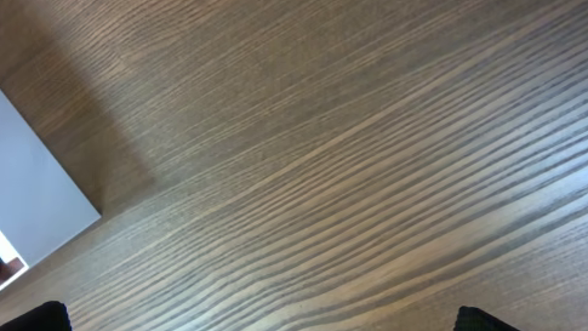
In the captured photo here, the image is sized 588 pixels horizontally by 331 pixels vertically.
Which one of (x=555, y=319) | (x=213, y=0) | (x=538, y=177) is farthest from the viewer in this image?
(x=555, y=319)

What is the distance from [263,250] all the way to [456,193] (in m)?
0.152

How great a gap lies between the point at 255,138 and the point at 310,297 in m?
0.138

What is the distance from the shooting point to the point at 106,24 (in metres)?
0.277

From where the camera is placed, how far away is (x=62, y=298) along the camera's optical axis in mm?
328

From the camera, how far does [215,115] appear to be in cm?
29.0

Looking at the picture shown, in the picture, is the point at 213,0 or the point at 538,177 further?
the point at 538,177

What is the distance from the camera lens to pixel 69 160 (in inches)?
11.82

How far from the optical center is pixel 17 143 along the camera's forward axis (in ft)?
0.915

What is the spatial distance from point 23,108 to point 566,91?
1.299ft

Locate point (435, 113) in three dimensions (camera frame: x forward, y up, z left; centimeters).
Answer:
(28.7, 3.6, -9.9)

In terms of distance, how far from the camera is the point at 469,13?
27.2 centimetres

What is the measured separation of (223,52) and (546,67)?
0.719ft

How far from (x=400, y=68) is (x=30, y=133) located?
0.283 meters

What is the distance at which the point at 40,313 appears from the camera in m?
0.078

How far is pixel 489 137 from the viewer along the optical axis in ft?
0.951

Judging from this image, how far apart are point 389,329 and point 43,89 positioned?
0.336 m

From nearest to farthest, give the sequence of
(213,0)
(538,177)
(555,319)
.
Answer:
(213,0), (538,177), (555,319)

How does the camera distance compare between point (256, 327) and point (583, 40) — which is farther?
point (256, 327)

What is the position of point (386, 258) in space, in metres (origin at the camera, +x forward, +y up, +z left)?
(0.312, -0.073, -0.071)

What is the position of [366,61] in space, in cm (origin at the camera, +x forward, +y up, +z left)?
(28.0, 7.2, -5.0)

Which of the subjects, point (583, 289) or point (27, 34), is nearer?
point (27, 34)

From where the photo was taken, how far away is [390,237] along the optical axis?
1.011 feet
